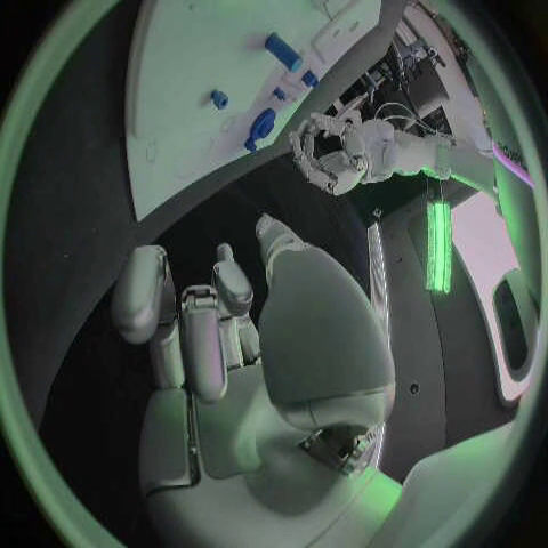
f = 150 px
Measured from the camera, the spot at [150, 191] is 0.140 m away.
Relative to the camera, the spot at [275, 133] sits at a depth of 0.351 m.
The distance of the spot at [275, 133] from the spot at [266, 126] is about 0.143 m.
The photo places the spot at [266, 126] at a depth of 0.238 m.
